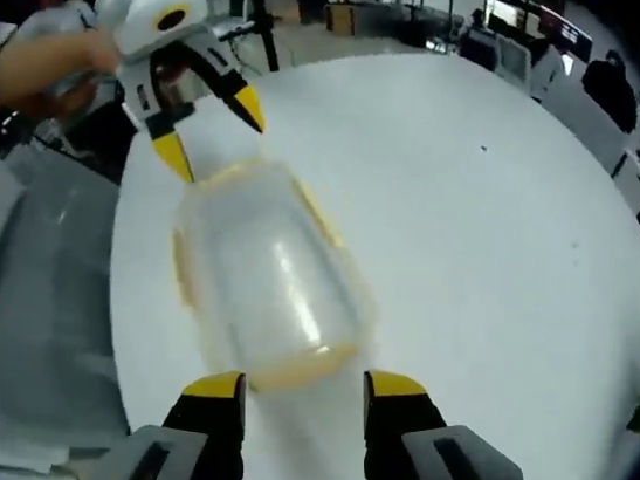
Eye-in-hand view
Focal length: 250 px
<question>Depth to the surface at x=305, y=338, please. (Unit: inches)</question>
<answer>The surface at x=305, y=338 sits about 8 inches away.</answer>
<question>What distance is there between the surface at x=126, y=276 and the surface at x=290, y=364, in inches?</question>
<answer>About 9 inches.</answer>
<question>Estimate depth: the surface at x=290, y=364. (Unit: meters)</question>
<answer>The depth is 0.19 meters.</answer>
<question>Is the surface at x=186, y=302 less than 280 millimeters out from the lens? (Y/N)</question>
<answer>Y</answer>
